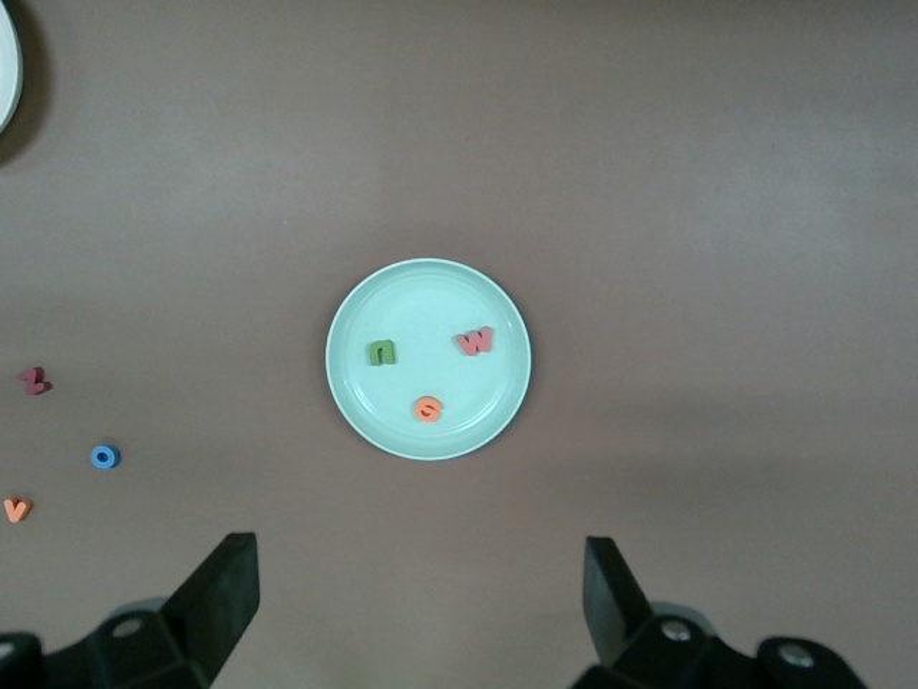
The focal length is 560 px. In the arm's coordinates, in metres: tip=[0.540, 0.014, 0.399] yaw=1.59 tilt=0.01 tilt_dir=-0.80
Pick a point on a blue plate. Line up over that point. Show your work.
Blue plate: pixel (428, 355)
Going straight down, the gripper lands at: (451, 357)
Error right in the image ~ -0.024 m
Error up in the image ~ 0.001 m
Image right, in the arm's axes = (cos(yaw), sin(yaw)) = (cos(1.59), sin(1.59)) = (-0.019, 1.000)
Image up, in the arm's axes = (-sin(yaw), cos(yaw)) = (-1.000, -0.019)
Move = error right * image right + error up * image up = -0.024 * (-0.019, 1.000) + 0.001 * (-1.000, -0.019) = (-0.001, -0.024) m
Target = tip + move = (0.540, 0.014) + (-0.001, -0.024) = (0.539, -0.010) m
Length of the move = sqrt((-0.001)**2 + (-0.024)**2) = 0.024 m
Lined up before the move (within 0.02 m)? 0.024 >= 0.02, so no
